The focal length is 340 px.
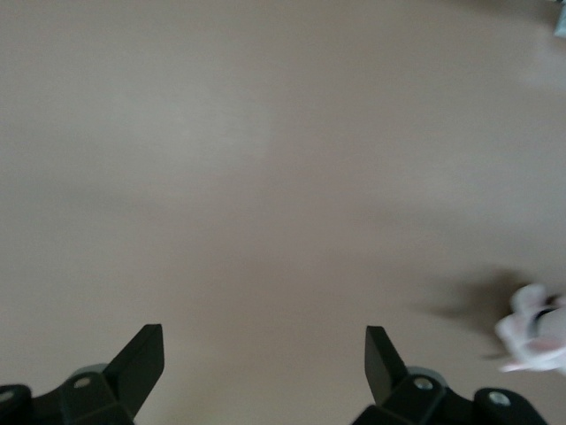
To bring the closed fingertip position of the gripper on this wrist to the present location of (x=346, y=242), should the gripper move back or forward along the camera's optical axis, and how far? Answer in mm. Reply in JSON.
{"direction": "forward", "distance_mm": 398}

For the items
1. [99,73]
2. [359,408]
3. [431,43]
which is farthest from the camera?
[359,408]

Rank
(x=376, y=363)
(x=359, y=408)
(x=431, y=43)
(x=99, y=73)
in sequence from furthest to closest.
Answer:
(x=359, y=408) > (x=99, y=73) > (x=431, y=43) > (x=376, y=363)

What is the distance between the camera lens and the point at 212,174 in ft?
1.847

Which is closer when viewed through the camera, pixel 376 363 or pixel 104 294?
pixel 376 363

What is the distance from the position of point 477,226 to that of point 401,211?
12.3 centimetres

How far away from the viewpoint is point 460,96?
1.692 feet

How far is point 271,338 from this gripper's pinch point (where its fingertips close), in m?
0.460

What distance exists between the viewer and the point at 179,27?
20.95 inches

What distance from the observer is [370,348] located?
139 mm

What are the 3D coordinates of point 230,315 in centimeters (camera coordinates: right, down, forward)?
(-9.7, 17.3, 59.8)

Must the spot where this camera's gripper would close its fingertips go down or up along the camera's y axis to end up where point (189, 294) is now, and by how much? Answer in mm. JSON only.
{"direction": "down", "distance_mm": 74}

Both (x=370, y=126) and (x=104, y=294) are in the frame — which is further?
(x=104, y=294)

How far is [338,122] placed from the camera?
0.535 meters

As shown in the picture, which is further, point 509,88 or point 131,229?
point 131,229

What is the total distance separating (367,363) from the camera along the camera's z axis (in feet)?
0.487

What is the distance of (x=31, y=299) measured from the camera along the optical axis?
62.3cm

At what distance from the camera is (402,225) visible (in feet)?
1.808

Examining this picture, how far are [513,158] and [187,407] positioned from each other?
2.303 feet

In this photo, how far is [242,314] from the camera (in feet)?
1.954

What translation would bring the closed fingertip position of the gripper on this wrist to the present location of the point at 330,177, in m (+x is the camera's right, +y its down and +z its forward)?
(0.081, -0.124, 0.385)

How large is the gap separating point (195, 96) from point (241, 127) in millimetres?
90

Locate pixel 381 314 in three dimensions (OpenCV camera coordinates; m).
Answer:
(0.161, 0.166, 0.576)

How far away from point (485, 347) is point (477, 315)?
59mm

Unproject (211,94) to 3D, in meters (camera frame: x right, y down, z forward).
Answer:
(-0.118, -0.194, 0.544)

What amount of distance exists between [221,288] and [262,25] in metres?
0.429

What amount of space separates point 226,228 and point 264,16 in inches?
13.29
